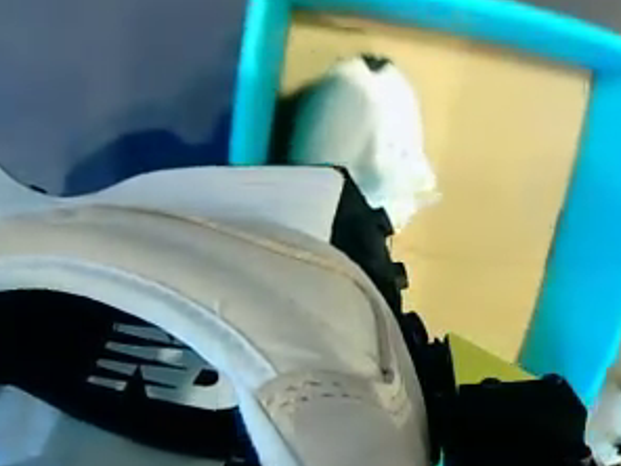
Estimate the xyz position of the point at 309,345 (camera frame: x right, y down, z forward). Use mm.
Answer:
(-1, 20, 76)

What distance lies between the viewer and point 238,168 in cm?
12.9

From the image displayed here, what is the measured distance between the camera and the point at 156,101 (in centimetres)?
37.2

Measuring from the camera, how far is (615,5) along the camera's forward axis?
0.311 meters

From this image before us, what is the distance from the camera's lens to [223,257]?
87 mm

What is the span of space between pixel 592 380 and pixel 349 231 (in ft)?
1.060

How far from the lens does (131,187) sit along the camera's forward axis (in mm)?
127

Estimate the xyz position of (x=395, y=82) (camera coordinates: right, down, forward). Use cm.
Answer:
(5.9, -10.7, 29.9)

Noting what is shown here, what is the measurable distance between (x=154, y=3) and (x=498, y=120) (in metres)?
0.330

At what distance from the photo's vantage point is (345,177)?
0.129 m

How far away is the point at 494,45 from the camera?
0.333 meters

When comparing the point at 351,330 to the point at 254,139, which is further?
the point at 254,139

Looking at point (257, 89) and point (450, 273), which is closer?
point (257, 89)

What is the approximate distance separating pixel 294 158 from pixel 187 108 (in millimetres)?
121

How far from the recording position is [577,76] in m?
0.336

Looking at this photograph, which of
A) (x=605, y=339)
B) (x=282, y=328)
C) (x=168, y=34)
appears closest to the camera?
(x=282, y=328)

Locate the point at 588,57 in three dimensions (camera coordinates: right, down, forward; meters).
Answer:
(0.213, -0.135, 0.274)

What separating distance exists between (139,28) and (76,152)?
0.444 ft

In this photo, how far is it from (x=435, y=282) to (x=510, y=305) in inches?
3.62

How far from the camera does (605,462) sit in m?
1.692

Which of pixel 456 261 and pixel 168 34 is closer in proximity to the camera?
pixel 168 34

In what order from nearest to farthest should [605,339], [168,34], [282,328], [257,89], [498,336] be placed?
[282,328] → [257,89] → [605,339] → [168,34] → [498,336]

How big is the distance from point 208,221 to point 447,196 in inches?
12.91
